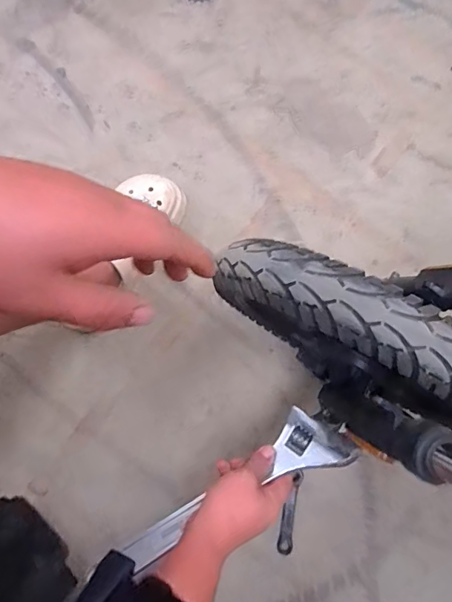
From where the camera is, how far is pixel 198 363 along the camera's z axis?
768 mm

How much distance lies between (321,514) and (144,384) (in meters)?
0.337

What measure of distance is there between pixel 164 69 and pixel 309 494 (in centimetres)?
75.6

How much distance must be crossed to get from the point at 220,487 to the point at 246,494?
0.029 metres

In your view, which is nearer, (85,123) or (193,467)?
(193,467)

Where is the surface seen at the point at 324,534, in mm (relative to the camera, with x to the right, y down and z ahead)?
(150, 342, 707)

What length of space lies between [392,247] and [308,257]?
1.220ft

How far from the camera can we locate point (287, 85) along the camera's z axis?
795 mm

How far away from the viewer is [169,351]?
77.3 cm

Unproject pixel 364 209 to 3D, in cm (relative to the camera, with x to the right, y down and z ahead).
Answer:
(23.0, -15.3, 74.4)

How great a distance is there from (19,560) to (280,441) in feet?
1.194

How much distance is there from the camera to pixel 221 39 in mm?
824

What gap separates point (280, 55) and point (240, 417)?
62.7 cm

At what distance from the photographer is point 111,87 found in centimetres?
82.7

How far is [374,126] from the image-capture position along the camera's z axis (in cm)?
78.0

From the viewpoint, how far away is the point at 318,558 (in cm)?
70.0

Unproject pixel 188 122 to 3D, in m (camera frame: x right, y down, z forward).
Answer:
(-0.063, -0.314, 0.810)

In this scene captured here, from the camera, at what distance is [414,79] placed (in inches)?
30.69

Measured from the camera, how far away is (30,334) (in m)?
0.771

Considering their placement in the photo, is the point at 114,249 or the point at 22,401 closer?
the point at 114,249

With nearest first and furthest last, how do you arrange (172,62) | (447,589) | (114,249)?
(114,249)
(447,589)
(172,62)

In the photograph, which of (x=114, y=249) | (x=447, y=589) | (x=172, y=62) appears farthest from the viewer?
(x=172, y=62)
